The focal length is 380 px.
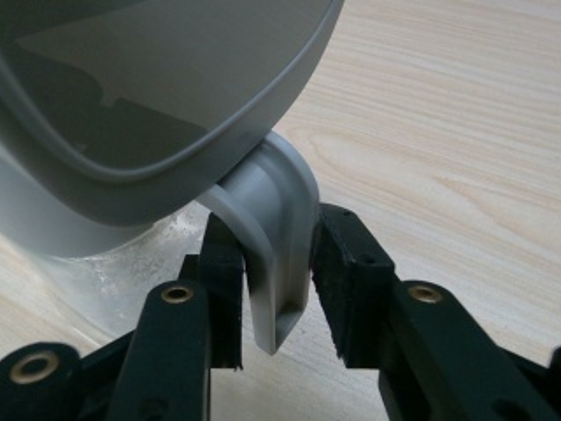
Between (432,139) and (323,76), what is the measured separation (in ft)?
0.272

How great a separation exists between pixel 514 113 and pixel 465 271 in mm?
129

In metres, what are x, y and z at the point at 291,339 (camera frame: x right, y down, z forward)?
(0.004, 0.050, 0.150)

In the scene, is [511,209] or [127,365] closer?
[127,365]

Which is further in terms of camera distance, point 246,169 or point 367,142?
point 367,142

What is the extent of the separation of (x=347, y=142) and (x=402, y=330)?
166mm

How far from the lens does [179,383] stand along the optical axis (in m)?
0.049

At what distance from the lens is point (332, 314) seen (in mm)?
86

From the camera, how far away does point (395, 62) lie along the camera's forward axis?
0.275 meters

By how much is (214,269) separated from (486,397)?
0.152 ft

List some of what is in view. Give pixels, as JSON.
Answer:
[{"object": "lid", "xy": [139, 88]}]

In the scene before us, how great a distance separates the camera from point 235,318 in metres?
0.074

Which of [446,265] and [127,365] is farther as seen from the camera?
[446,265]

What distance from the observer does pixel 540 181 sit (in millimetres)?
212

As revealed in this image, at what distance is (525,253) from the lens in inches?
7.22

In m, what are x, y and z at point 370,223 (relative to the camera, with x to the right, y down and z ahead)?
(0.043, 0.006, 0.187)

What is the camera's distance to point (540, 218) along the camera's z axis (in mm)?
197

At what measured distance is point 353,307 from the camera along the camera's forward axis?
0.077 meters
